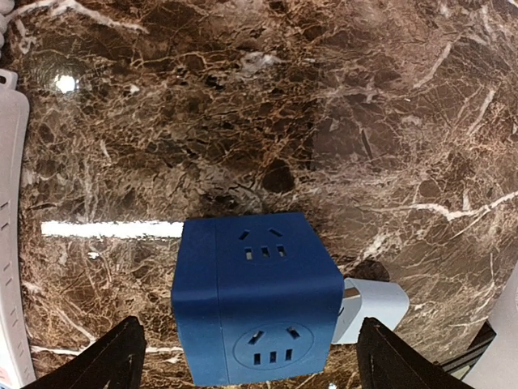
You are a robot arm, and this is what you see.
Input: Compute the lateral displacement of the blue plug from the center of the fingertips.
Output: Right 2mm
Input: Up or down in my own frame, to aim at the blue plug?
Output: Up
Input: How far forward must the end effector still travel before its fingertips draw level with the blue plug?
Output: 6mm
